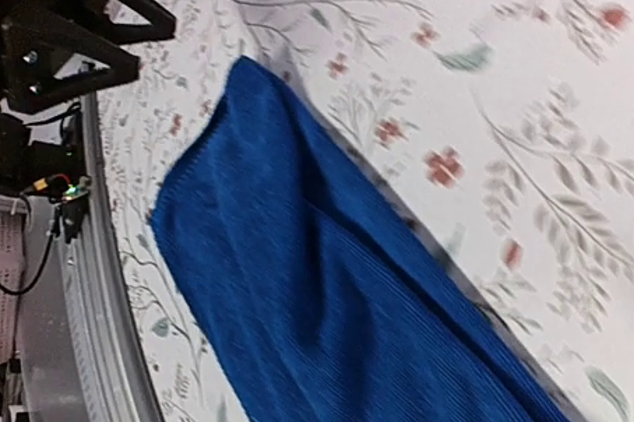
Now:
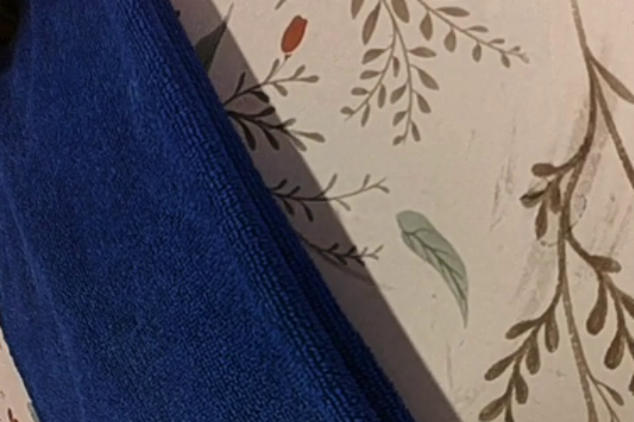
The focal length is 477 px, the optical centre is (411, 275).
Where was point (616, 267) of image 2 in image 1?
out of view
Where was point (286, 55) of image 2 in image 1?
[508, 268]
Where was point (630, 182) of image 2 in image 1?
out of view
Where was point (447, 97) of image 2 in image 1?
[612, 301]
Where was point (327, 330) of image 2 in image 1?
out of view
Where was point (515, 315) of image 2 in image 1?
out of view
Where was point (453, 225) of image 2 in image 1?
[618, 376]
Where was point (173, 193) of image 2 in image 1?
[440, 357]
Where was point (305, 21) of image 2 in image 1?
[518, 245]
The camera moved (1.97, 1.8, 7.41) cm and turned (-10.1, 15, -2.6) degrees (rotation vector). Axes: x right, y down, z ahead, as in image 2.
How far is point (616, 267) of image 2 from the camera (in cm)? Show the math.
In image 1: out of view, so can't triangulate
Depth ≈ 8.1 cm
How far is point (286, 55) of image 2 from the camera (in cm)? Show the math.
In image 1: (508, 268)
Lens distortion: too large to triangulate
Depth ≈ 10.0 cm
